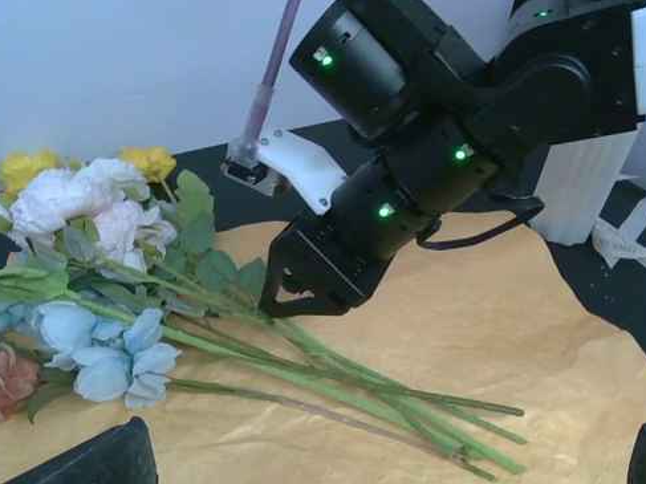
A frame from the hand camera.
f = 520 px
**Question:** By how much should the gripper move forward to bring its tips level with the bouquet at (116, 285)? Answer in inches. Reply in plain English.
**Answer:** Measured along the approach axis, the fingertips are short of the bouquet at (116, 285) by 12.0 in.

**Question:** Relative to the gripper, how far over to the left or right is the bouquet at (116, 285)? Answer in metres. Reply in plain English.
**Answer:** Lining my fingers up with the bouquet at (116, 285) takes a sideways move of 0.230 m left.

